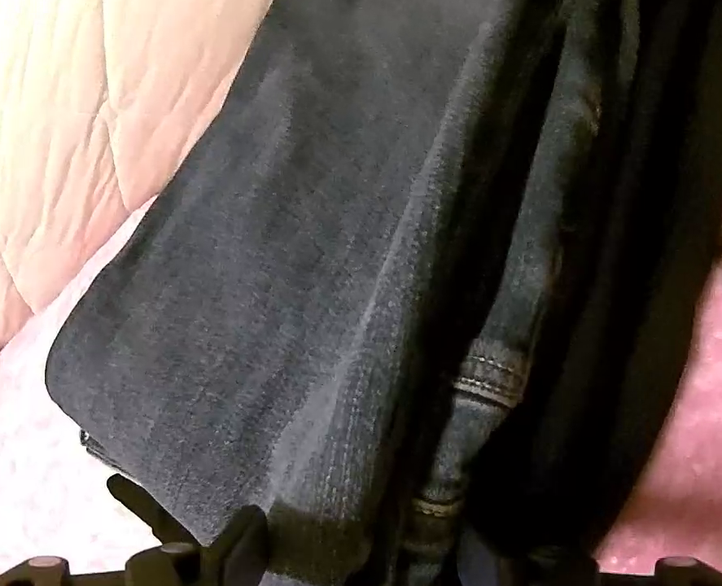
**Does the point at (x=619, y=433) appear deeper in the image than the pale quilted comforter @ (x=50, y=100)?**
No

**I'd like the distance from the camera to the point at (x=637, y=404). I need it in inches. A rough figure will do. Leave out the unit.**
6

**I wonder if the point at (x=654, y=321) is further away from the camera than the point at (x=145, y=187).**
No

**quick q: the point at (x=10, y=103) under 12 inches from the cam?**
No

